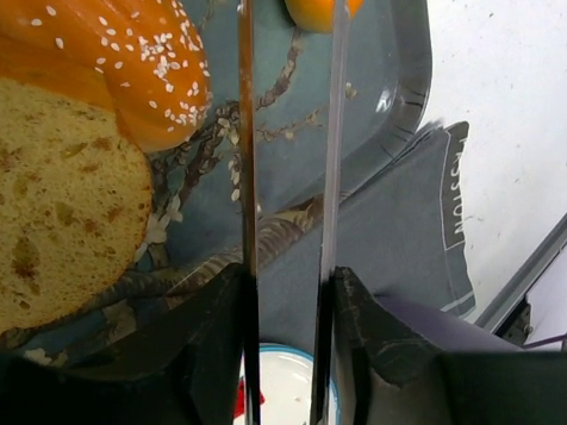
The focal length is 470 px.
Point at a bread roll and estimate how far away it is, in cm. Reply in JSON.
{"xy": [44, 189], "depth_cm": 11.1}
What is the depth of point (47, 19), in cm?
11.1
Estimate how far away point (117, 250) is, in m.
0.127
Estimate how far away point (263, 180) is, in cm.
23.1
